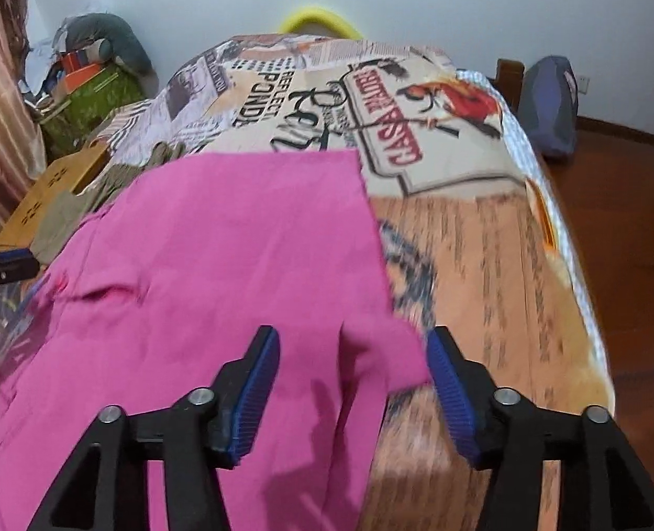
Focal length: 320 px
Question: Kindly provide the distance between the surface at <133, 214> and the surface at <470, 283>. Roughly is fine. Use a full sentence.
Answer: The direct distance between the surface at <133, 214> and the surface at <470, 283> works out to 11 inches.

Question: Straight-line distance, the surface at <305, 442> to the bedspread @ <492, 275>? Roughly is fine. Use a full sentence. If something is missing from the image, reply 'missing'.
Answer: The Euclidean distance from the surface at <305, 442> to the bedspread @ <492, 275> measures 7 inches.

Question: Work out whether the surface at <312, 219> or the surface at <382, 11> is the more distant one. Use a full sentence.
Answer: Comparing how far the surface at <312, 219> and the surface at <382, 11> are from the camera, the farther is the surface at <382, 11>.

